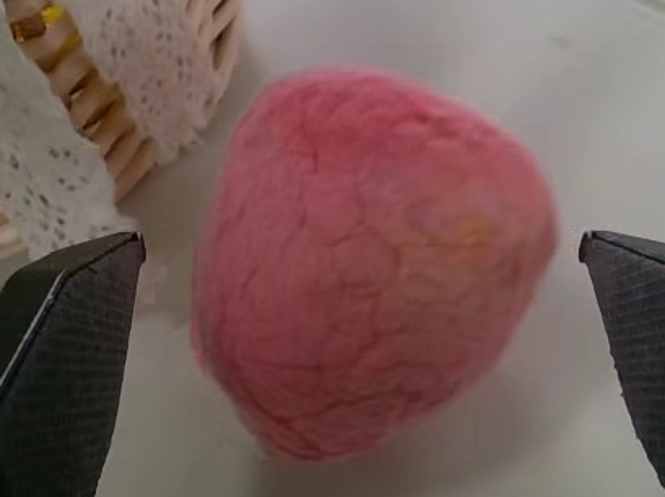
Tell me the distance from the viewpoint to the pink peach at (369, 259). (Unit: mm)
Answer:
Roughly 85 mm.
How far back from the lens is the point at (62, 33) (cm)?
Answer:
11.7 cm, roughly.
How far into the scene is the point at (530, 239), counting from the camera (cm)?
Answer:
Its depth is about 8.9 cm.
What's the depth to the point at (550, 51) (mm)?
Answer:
It's 201 mm away.
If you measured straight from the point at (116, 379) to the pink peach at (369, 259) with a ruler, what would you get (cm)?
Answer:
About 3.8 cm apart.
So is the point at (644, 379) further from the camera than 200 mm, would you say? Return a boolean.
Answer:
False
